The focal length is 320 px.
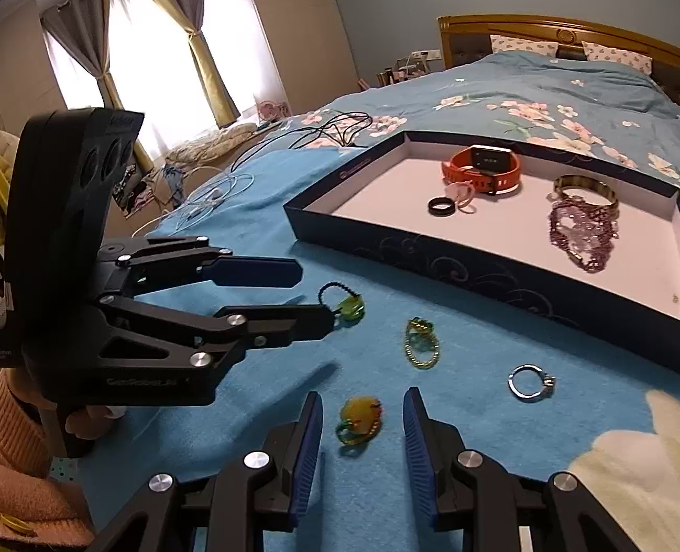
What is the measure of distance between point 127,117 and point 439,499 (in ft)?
0.61

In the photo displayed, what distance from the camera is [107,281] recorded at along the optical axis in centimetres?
12.4

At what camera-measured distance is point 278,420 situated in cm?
14.3

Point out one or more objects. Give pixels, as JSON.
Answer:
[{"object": "yellow ring", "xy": [360, 420]}]

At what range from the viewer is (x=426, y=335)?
0.15 metres

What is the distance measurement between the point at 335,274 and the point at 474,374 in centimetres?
11.5

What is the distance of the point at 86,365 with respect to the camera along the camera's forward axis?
3.12 inches

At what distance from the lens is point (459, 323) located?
15.8 centimetres

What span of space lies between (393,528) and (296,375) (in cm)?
9.2

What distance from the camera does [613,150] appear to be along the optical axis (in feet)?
1.43

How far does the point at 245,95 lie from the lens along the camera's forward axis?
234.5 centimetres

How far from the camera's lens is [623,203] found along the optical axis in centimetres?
19.6

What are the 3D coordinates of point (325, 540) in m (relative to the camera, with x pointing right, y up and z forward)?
(-0.008, -0.101, 0.094)

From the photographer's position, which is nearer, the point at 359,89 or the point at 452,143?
the point at 452,143

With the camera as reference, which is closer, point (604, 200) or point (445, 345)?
point (445, 345)

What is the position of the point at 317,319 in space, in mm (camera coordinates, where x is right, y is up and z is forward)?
(-11, -20, 148)

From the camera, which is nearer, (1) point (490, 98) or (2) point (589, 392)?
(2) point (589, 392)

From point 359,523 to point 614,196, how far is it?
0.976ft
